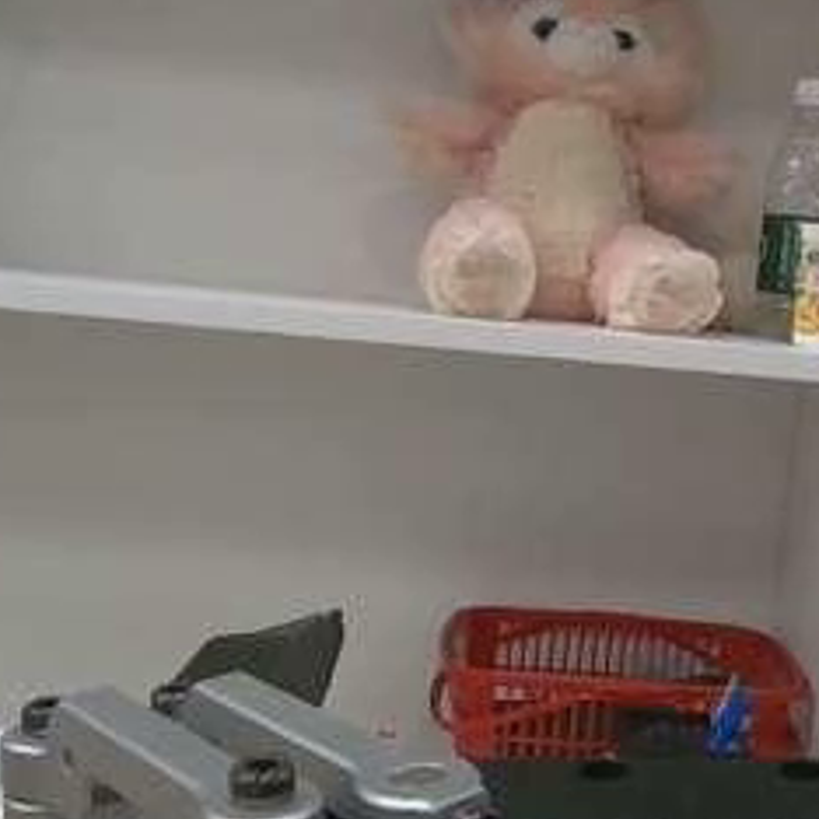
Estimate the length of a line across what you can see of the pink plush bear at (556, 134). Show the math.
Actual span ≈ 22.3 cm
Opposite edges: (403, 123), (724, 148)
Span in the image = √((724 - 403)² + (148 - 123)²) = 322 px
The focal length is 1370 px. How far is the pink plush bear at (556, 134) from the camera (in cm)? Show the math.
Depth = focal length · actual span / span in the image = 1370 · 22.3 / 322 = 94.9 cm
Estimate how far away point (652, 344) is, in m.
0.821
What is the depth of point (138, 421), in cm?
104.5
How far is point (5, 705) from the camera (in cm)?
102.4
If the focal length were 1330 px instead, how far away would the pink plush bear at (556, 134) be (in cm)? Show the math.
Depth = focal length · actual span / span in the image = 1330 · 22.3 / 322 = 92.1 cm
